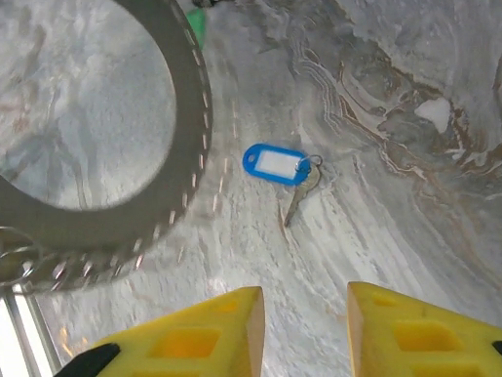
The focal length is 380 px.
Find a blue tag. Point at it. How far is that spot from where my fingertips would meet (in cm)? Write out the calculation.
Where the fingertips would meet: pixel (305, 303), depth ≈ 9.3 cm
Blue tag: pixel (279, 165), depth ≈ 24.3 cm
Forward = object depth - fingertip depth = 24.3 - 9.3 = 15.0 cm
Right of the fingertips ≈ -1.5 cm
Down from the fingertips ≈ -3.1 cm
Distance = √(forward² + right² + down²) = √(15.0² + (-1.5)² + (-3.1)²) = 15.4 cm
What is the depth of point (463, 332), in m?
0.066
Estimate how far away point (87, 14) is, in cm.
37.5
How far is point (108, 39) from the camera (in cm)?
35.1
